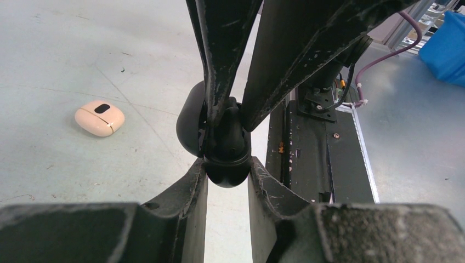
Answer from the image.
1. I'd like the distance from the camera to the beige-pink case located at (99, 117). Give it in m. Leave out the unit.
0.286
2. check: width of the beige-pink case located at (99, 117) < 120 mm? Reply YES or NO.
YES.
